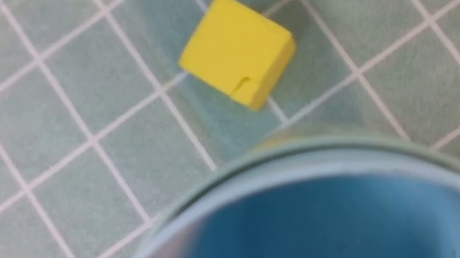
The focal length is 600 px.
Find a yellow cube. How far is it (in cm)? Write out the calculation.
Position in the image: (237, 51)
Edges: (198, 27), (279, 76)
Size in pixels = sqrt((279 - 198)^2 + (76 - 27)^2) = 95 px
Physical size: about 4.1 cm
Distance = focal length * physical size / size in pixels = 600 * 4.1 / 95 = 25.9 cm
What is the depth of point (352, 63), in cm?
27.6
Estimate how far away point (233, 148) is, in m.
0.279
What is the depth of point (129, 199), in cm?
28.3
